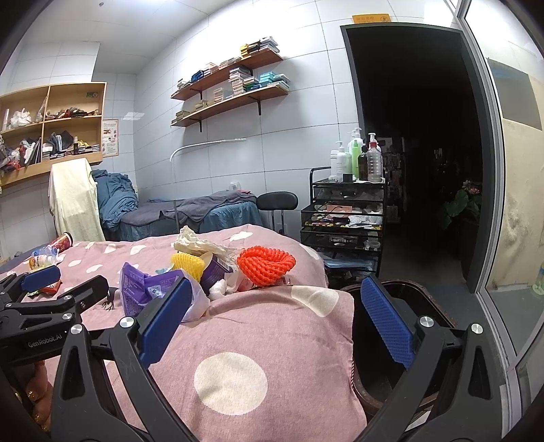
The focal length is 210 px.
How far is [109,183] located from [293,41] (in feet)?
8.259

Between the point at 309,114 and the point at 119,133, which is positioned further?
the point at 119,133

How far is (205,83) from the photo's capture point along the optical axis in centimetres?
153.2

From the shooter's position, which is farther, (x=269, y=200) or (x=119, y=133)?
(x=119, y=133)

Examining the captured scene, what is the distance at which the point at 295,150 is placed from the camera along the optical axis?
1434 mm

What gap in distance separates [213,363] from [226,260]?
0.755 feet

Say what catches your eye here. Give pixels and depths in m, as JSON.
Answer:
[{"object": "dark round bin", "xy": [439, 316], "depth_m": 0.264}]

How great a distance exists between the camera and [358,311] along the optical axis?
0.407 meters

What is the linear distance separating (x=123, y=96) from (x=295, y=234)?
10.894 feet

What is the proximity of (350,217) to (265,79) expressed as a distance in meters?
1.115

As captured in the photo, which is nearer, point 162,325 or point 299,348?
point 162,325

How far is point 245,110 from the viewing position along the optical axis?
1.537 metres

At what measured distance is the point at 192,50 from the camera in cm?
162.3

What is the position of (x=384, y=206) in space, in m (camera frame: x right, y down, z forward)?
(0.439, -0.054, 0.772)

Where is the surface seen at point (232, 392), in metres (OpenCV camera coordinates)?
(-0.039, 0.155, 0.137)

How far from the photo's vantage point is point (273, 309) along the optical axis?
26.3 cm

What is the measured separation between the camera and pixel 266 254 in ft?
1.056

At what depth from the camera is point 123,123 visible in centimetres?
231.8
